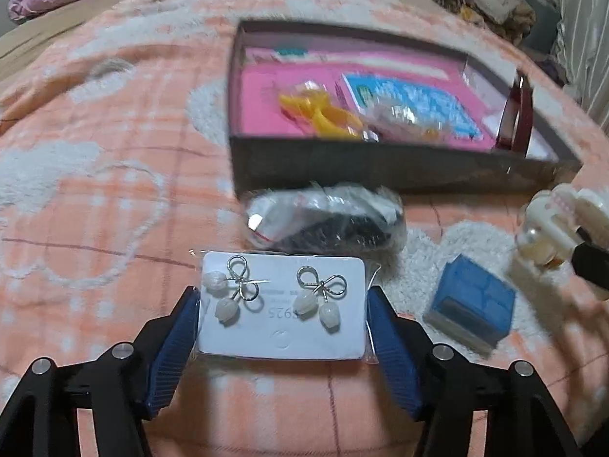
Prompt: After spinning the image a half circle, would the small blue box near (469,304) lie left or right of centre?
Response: left

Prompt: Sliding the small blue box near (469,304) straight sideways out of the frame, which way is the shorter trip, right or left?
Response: right

